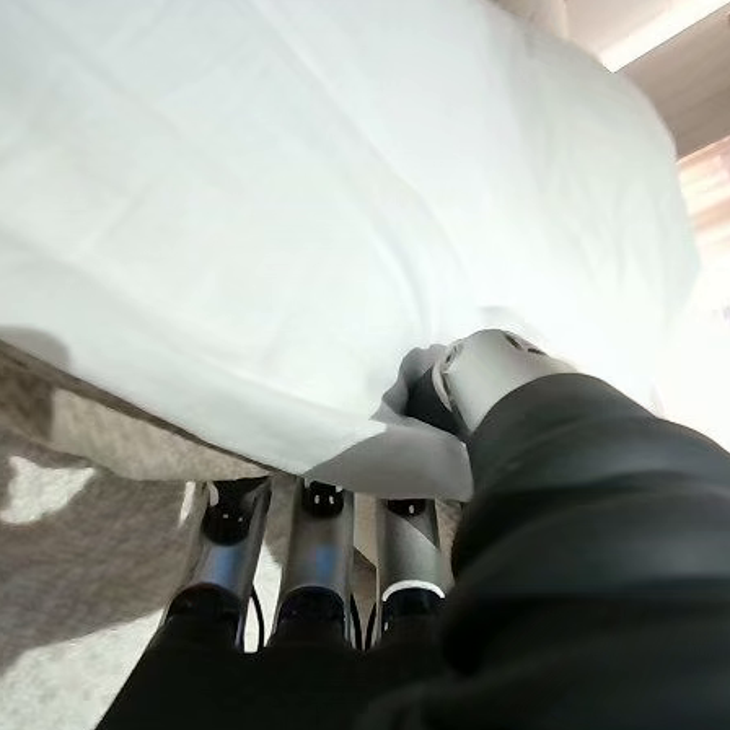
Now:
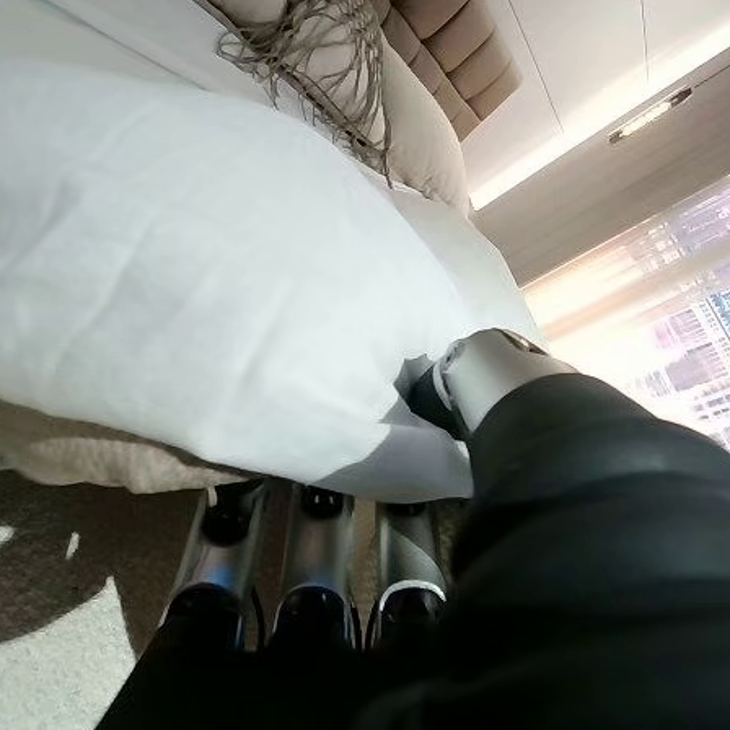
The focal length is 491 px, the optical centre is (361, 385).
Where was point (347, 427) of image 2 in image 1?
moved
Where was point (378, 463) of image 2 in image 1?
moved
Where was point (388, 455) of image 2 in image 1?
moved
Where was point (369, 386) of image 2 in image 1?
moved
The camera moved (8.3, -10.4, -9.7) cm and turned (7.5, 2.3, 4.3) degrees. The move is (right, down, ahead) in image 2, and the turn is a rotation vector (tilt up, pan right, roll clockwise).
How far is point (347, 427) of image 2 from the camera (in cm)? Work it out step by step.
Match in image 1: it moved, so can't triangulate
Depth ~ 10.2 cm
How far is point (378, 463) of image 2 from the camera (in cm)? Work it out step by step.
Match in image 1: it moved, so can't triangulate
Depth ~ 10.6 cm
